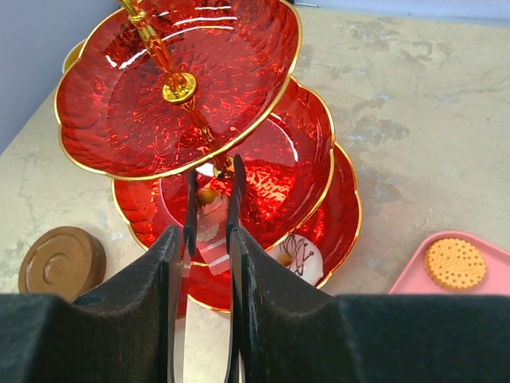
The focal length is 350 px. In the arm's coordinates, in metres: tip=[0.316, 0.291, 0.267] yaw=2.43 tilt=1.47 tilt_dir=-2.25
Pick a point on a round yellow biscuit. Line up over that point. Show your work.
Round yellow biscuit: pixel (453, 258)
Spot straight below the gripper: (290, 336)
Gap right in the picture ~ 0.161 m
Gap up in the picture ~ 0.055 m
Picture right, in the arm's axes = (cos(yaw), sin(yaw)) = (cos(2.43), sin(2.43)) = (-0.757, 0.653)
Picture up, in the arm's axes = (-sin(yaw), cos(yaw)) = (-0.653, -0.757)
Move = gap right * picture right + gap up * picture up = 0.161 * (-0.757, 0.653) + 0.055 * (-0.653, -0.757) = (-0.158, 0.063) m
New position = tip + move = (0.316, 0.291) + (-0.158, 0.063) = (0.158, 0.354) m
Distance to move = sqrt((-0.158)**2 + 0.063**2) = 0.170 m
Lined up before the move (within 0.02 m)? 0.170 >= 0.02, so no
